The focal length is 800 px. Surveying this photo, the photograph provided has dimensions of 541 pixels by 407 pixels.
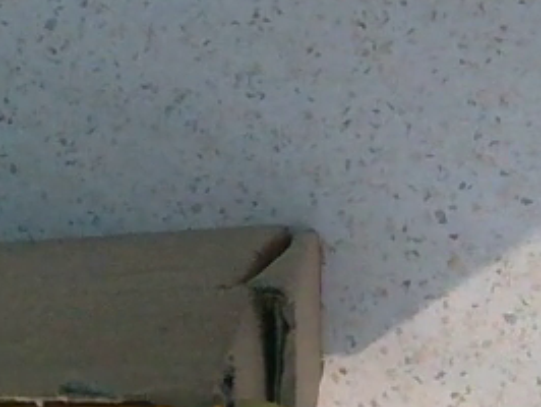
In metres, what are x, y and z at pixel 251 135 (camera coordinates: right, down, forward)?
(-0.007, -0.024, 0.278)

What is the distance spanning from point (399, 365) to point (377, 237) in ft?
0.14

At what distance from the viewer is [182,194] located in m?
0.28

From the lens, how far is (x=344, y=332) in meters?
0.28

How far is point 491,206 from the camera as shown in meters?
0.27

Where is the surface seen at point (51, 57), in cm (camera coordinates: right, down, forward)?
(-8.0, -5.3, 28.3)

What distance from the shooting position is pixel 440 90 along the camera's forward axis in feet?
0.90

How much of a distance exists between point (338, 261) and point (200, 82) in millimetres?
79

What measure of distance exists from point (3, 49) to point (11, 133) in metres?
0.03

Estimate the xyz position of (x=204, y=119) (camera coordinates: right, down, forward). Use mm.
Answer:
(-24, -30, 279)

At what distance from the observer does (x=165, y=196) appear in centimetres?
28.1

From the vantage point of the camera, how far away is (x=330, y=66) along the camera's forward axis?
0.28m

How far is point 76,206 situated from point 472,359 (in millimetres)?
146

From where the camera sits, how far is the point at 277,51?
10.90 inches

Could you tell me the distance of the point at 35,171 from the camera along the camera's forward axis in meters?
0.28

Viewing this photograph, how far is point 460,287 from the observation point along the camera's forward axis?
0.27 meters

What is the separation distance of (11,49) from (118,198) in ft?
0.22
